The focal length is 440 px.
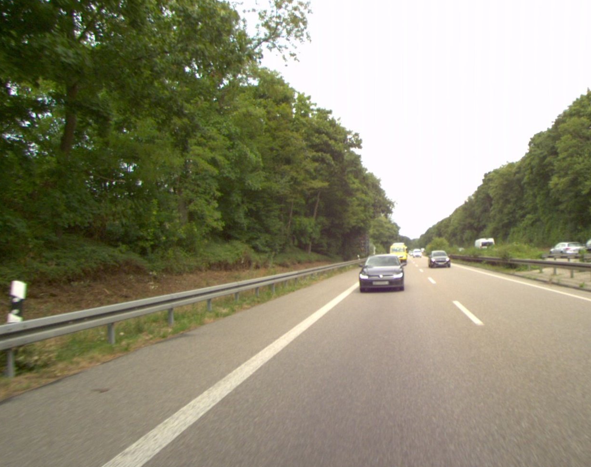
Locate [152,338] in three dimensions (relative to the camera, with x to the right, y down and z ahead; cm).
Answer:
(-268, 211, 945)

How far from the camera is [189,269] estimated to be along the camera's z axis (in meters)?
19.8

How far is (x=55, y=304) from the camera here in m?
12.5

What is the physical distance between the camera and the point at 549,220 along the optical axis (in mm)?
62582

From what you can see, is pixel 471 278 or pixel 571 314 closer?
pixel 571 314

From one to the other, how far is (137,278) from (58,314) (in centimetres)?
471

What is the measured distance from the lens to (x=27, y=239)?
41.8 ft

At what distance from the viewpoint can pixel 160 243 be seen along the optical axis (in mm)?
18360

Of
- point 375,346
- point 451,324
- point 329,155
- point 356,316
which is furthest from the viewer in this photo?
point 329,155

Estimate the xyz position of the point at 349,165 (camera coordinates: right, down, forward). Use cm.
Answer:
(541, -635, 4117)

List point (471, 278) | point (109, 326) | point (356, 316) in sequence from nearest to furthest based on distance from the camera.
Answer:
1. point (109, 326)
2. point (356, 316)
3. point (471, 278)

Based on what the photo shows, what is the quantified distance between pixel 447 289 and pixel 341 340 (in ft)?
32.1

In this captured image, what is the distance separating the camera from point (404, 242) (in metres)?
60.9

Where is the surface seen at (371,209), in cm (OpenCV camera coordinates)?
(1137, -346, 6172)

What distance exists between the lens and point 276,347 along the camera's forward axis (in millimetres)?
7998

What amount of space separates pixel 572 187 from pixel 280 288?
1852 inches

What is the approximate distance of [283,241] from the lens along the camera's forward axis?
123 ft

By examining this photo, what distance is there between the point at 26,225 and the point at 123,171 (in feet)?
12.6

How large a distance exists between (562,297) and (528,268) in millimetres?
12246

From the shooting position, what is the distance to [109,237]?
18.8 meters

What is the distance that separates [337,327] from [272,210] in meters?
23.0

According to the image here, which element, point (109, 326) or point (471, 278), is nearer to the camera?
point (109, 326)

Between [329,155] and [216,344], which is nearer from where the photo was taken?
[216,344]
